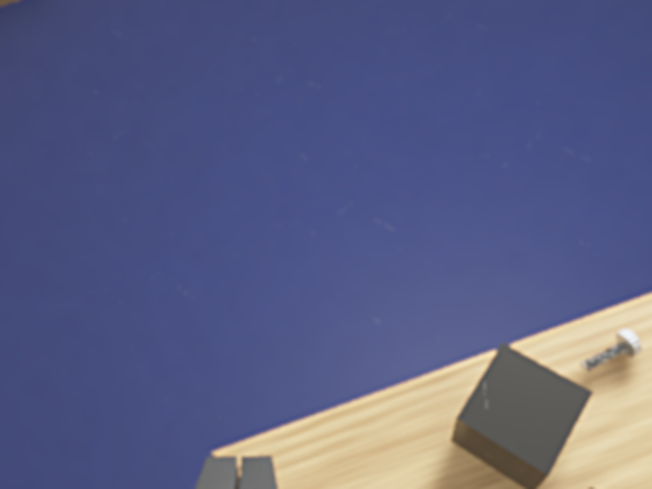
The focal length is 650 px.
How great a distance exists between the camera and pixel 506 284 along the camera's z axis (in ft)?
3.86

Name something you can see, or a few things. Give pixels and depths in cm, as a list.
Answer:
- cube (519, 417): 20.3 cm
- bolt (623, 345): 23.5 cm

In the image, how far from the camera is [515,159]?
1.31 metres

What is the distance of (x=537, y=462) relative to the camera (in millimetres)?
196

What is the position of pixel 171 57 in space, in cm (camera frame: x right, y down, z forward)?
(-38.3, -46.0, 156.4)

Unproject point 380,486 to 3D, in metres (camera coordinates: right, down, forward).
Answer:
(0.018, 0.082, 0.225)

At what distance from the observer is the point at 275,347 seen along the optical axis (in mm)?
1158

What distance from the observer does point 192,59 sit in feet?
5.09

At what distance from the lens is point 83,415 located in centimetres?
112.7

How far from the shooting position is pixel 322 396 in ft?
3.63

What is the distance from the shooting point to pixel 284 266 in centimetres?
123.8
